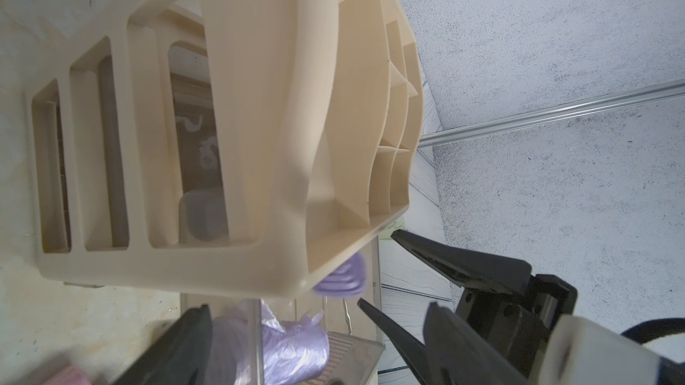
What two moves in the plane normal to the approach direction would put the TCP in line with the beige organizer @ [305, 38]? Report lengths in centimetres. Left: 0.2 cm, then up: 7.9 cm
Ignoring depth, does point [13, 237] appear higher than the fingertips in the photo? Yes
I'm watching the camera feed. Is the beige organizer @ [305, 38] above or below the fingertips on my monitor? Above
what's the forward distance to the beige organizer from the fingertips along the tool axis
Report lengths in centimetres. 4.0 cm
